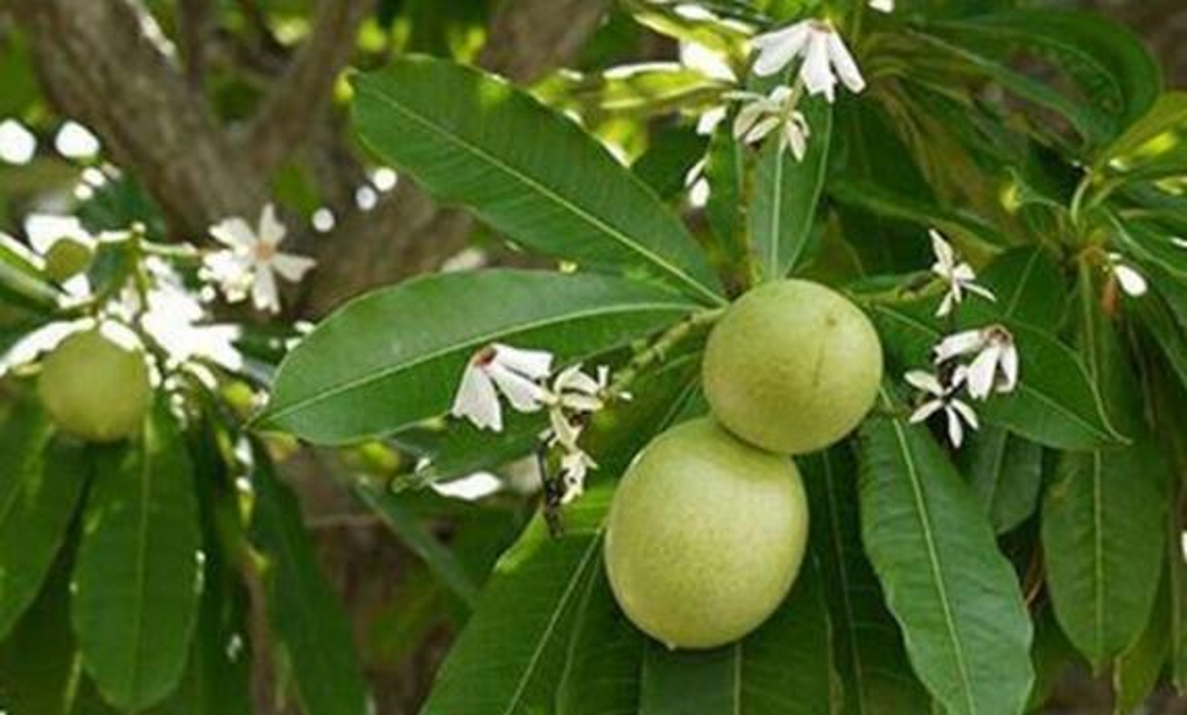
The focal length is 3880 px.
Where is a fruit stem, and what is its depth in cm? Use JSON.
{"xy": [661, 349], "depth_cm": 139.2}
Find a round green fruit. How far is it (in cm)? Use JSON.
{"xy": [705, 537], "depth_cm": 132.2}
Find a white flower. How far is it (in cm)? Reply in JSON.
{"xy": [813, 54], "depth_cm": 139.5}
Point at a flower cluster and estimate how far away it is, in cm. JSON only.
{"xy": [962, 355], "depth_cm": 138.1}
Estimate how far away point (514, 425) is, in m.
1.425
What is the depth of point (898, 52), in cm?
164.2
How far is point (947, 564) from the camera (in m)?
1.370
